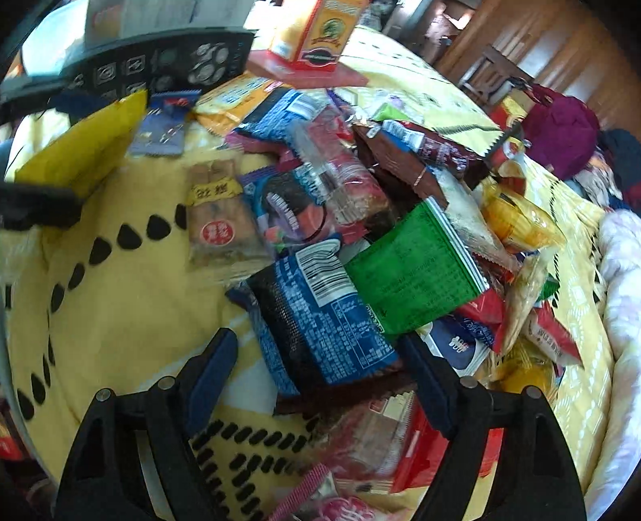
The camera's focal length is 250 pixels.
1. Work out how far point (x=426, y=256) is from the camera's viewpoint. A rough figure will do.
0.10 m.
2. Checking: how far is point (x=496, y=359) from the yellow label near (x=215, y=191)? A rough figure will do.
0.20 m.
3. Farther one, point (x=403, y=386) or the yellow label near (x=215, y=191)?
The yellow label near (x=215, y=191).
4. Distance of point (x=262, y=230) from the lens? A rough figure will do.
0.12 m.
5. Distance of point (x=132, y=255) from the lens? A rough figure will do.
0.09 m.
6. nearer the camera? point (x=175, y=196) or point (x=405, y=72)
Point (x=175, y=196).
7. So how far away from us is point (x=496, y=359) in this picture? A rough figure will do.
0.12 m.
